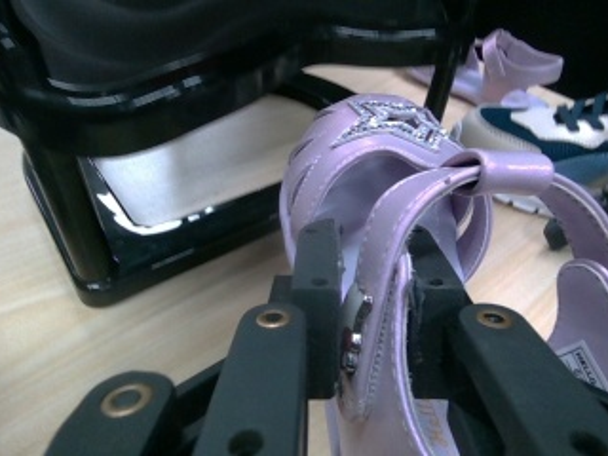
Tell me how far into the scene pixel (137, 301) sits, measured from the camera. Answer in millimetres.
Approximately 209 millimetres.

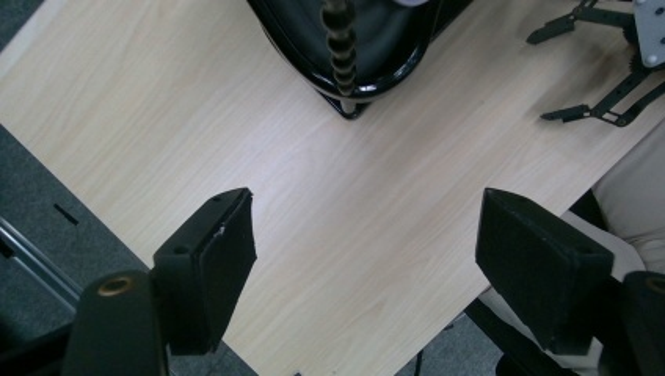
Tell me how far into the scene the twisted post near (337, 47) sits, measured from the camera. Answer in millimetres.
Approximately 178 millimetres.

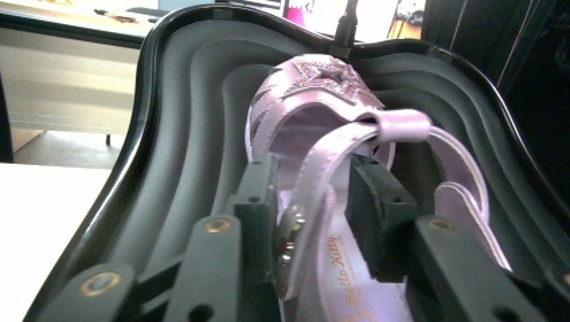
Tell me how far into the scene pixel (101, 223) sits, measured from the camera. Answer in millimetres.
Approximately 121 millimetres.

